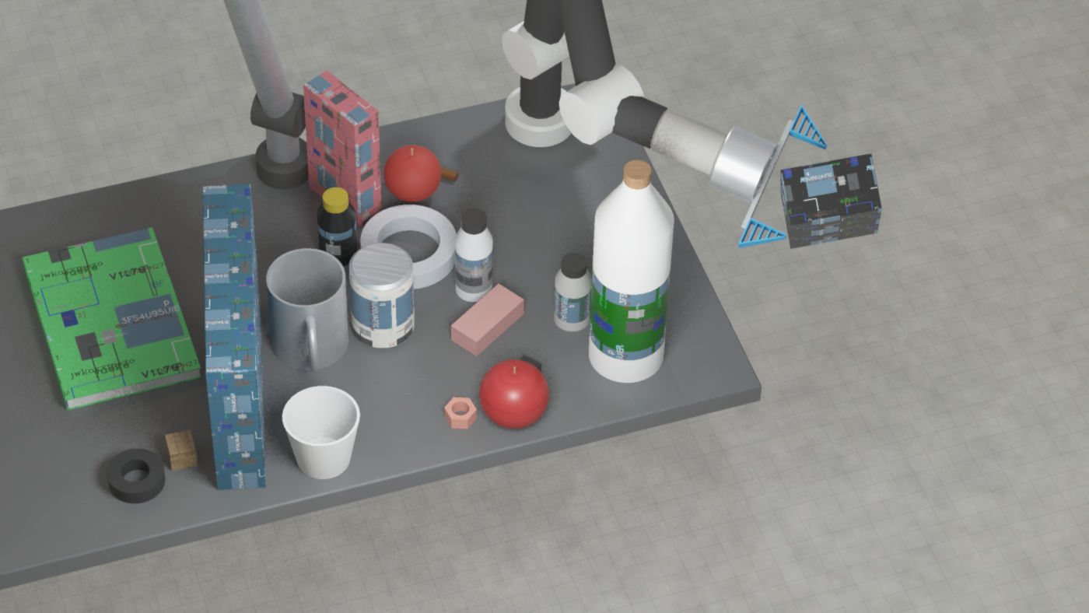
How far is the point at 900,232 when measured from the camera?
4.531 m

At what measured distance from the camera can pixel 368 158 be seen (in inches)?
138.35

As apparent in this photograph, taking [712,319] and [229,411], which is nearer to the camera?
[229,411]

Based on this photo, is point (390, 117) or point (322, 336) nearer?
point (322, 336)

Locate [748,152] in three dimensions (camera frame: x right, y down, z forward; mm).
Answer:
(228, -172, 3295)

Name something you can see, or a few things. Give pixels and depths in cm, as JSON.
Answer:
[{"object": "block", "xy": [487, 320], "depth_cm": 345.7}]

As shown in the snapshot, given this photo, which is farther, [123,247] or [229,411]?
[123,247]

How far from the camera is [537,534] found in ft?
13.565

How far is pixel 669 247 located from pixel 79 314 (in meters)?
0.709

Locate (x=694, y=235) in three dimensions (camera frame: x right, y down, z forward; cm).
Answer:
(22.9, -10.9, 451.8)

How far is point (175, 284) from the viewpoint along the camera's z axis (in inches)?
138.60

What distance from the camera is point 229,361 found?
10.413 feet

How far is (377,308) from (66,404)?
0.373m

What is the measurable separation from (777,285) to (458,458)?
1.205 meters

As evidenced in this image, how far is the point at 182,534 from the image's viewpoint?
328.8 cm

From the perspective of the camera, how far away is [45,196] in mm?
4545

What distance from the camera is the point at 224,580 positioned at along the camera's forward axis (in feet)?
13.359

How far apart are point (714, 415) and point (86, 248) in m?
1.118
